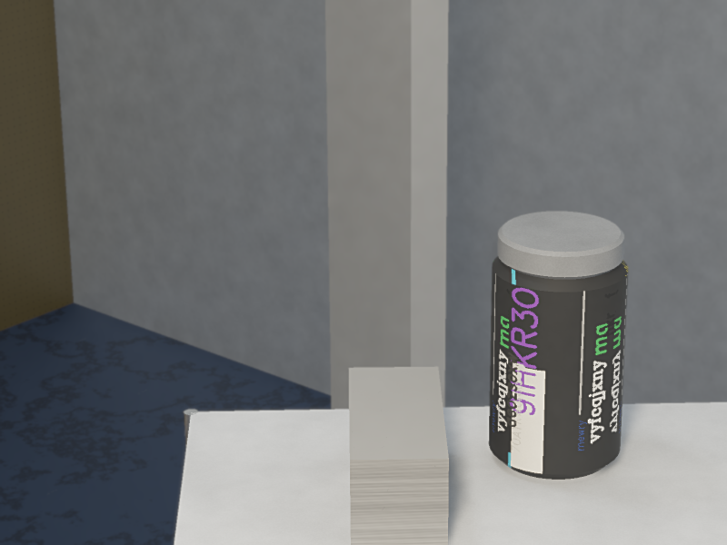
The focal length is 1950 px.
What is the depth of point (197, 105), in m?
4.49
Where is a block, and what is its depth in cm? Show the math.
Pixel: (397, 457)
Edges: (350, 455), (448, 455)
Size in the image = 448 − 350 = 98 px
Actual size ≈ 4.8 cm
Distance from the camera = focal length × actual size ÷ size in the image = 1950 × 4.8 ÷ 98 = 95.5 cm
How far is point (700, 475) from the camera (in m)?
1.04
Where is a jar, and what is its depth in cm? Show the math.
Pixel: (557, 344)
Edges: (555, 479), (561, 212)
Size in the image = √((561 − 555)² + (479 − 212)²) = 267 px
Actual size ≈ 14.1 cm
Distance from the camera = focal length × actual size ÷ size in the image = 1950 × 14.1 ÷ 267 = 103.0 cm
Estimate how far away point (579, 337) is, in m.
1.00
